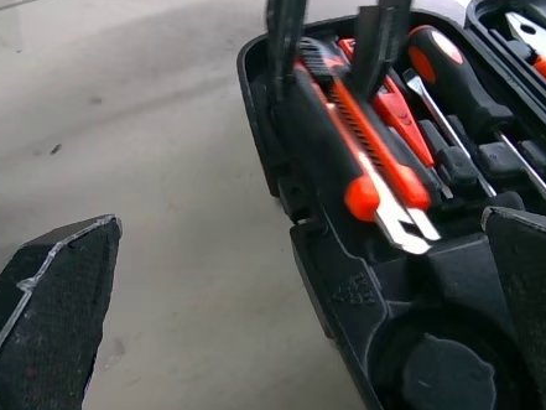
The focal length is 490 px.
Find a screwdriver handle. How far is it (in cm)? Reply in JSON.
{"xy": [437, 58], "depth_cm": 25.4}
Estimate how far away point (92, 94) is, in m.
0.293
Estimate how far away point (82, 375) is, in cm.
8.0
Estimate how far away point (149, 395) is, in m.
0.181
